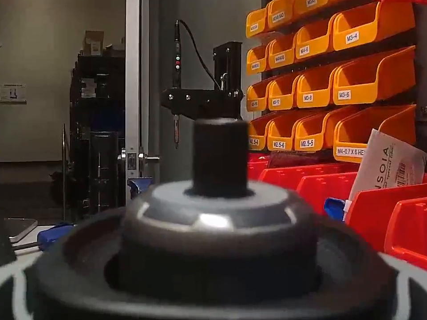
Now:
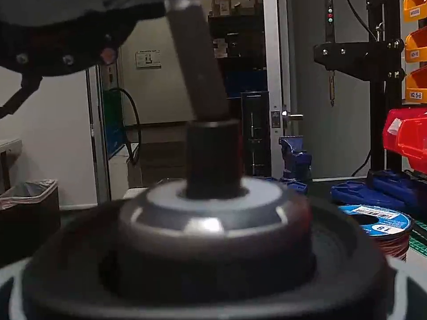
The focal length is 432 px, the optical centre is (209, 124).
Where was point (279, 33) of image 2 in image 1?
[140, 77]
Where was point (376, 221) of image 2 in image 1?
hidden
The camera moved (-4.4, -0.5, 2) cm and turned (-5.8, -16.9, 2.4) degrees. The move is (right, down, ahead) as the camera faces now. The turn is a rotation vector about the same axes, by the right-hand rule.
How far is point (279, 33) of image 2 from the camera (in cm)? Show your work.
Same point in image 1: (140, 77)
Lens distortion: small
Corrected for the turn = (140, 77) rotated by (5.8, 16.9, -2.4) degrees = (265, 32)
Shift in x = 265 − 279 = -14 px
Pixels from centre = 265 − 209 = 56 px
Depth = (focal length × move right − pixels from centre × move ahead) / shift = (432 × (-4.4) − 56 × 2) / (-14) = (-1900.8 − 112) / (-14) = -2012.8 / (-14) = 143.8 cm
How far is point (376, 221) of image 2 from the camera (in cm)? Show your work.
Same point in image 1: hidden, so can't triangulate
Depth ≈ 39.8 cm
